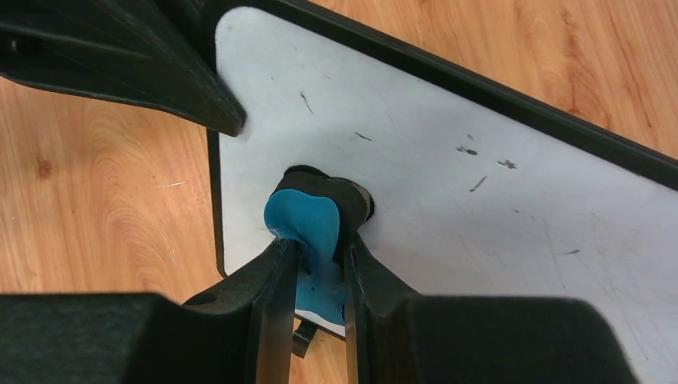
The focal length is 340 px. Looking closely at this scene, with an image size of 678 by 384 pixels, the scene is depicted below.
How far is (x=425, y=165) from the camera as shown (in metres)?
0.114

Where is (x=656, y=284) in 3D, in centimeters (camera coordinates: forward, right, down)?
(11.4, 10.8, 3.2)

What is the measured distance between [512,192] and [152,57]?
0.121 metres

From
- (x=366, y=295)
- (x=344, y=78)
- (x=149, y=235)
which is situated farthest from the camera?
(x=149, y=235)

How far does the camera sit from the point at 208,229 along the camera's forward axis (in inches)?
10.85

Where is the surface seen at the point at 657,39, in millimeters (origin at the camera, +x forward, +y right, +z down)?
(290, 274, -128)

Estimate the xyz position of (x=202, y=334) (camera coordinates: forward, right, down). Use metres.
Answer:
(0.045, -0.018, 0.019)

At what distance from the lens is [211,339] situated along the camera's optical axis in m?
0.047

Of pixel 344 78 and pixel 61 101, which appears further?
pixel 61 101

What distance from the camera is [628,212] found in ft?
0.330

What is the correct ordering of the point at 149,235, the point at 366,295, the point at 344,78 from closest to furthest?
the point at 366,295
the point at 344,78
the point at 149,235

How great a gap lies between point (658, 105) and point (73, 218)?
0.491 meters

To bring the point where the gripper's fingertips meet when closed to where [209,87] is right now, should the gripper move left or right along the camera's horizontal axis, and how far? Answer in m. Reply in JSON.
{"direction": "left", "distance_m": 0.035}

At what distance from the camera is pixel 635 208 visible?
99 mm

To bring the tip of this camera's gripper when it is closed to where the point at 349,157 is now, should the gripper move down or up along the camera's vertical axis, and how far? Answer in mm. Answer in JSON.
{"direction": "up", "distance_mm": 31}

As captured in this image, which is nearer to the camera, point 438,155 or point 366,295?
point 366,295

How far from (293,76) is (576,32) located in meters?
0.304

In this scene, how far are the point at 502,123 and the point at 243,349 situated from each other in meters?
0.085

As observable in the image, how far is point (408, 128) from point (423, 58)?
0.90 inches

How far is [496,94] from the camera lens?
8.9cm

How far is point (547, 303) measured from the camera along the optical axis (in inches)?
1.35

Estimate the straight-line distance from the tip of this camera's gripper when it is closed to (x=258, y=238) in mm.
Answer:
52

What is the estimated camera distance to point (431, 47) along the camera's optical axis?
28.9cm

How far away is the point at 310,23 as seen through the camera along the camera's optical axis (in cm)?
9.2

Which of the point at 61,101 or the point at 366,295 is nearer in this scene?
the point at 366,295

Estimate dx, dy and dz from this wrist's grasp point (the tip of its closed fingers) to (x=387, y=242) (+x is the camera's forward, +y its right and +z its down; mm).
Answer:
(1, 28, 4)
